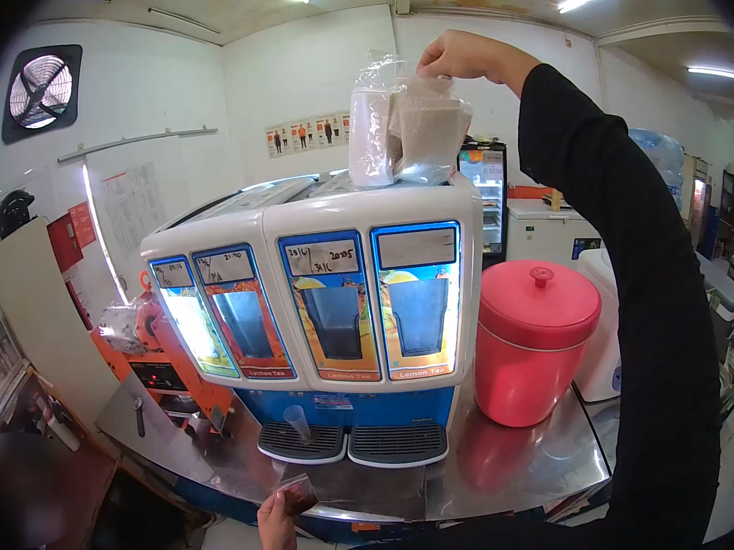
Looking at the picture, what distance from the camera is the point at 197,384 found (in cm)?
68.0

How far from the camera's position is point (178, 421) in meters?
0.736

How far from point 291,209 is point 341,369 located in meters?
0.268

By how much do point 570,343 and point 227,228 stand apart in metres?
0.705

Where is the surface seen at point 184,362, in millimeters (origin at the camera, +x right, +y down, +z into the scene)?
(-512, 238, 640)

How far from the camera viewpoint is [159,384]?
0.635 metres

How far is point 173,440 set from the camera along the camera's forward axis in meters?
0.837

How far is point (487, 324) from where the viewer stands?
0.581 m

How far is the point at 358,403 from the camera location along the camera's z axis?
2.220 feet

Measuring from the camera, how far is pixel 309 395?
2.160 ft

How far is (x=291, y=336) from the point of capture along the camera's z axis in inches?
17.06

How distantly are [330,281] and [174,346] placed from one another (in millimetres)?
553

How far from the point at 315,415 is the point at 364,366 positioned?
35.5cm

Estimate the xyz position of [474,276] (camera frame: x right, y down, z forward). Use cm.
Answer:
(14.3, 0.1, 36.0)

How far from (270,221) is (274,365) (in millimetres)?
263

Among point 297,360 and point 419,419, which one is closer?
point 297,360

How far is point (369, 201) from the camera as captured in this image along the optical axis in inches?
13.42

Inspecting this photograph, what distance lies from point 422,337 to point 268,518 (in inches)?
16.81

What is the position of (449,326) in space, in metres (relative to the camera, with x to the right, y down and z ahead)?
(0.122, 0.076, 0.399)
